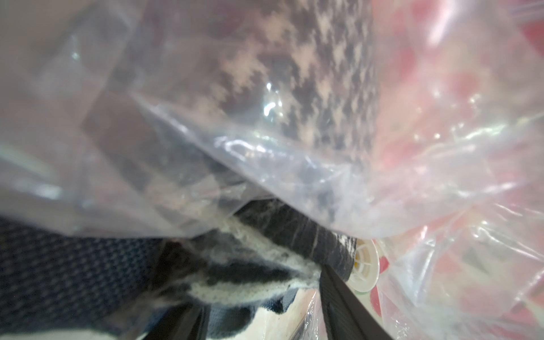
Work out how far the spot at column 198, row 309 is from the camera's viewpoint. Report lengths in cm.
It's about 7.0 cm away.
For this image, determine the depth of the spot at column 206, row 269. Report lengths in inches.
About 2.9 in.
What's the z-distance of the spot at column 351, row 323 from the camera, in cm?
The camera is 6.3 cm from the spot at column 351, row 323.
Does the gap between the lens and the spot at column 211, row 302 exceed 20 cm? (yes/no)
No.
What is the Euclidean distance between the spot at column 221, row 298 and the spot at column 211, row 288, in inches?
About 0.2 in.
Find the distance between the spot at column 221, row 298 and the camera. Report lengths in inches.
Roughly 3.0 in.
